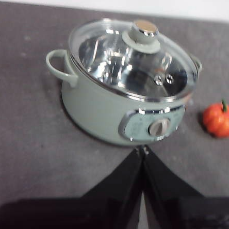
How far in front of the end effector tip, along its axis, is the pumpkin at 222,120? Answer in mm.
around 349 millimeters
How far in front of the end effector tip, along its axis, is the pot at 102,110? Answer in mm.
around 229 millimeters
What side-to-side motion aligns the claw with the pumpkin at 222,120? Answer in mm.
174 millimeters to the right
How far must the arm move sideways so the gripper is aligned with the pot at 102,110? Answer in mm.
63 millimeters to the left
